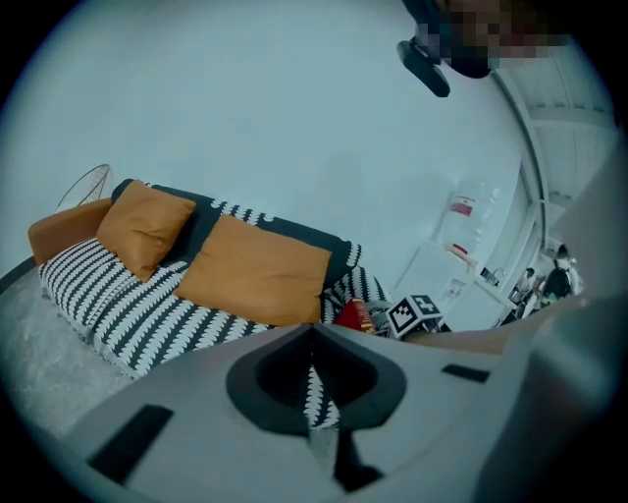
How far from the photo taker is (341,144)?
59.2cm

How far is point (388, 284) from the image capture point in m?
0.92

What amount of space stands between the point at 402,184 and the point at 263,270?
797mm

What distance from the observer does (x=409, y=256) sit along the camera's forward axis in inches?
33.78

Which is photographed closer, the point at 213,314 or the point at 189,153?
the point at 213,314

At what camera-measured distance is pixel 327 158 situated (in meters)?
0.61

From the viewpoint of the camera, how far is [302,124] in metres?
0.54

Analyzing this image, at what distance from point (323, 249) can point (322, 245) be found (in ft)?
0.06

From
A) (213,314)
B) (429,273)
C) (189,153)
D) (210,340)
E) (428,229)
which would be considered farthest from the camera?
(428,229)

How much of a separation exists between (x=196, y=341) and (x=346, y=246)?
72.4cm

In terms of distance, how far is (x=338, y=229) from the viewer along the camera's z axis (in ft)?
2.46

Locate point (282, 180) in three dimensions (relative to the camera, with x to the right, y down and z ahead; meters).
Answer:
(-0.149, -0.332, 0.635)

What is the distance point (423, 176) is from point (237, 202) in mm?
1001

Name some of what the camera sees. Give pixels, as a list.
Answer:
- seat (136, 308)
- book (352, 315)

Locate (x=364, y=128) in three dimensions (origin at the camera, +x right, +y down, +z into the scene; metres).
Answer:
(0.238, -0.591, 0.564)

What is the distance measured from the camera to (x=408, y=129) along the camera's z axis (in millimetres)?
567

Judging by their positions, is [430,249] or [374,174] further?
[430,249]

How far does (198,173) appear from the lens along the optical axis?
1.863 ft
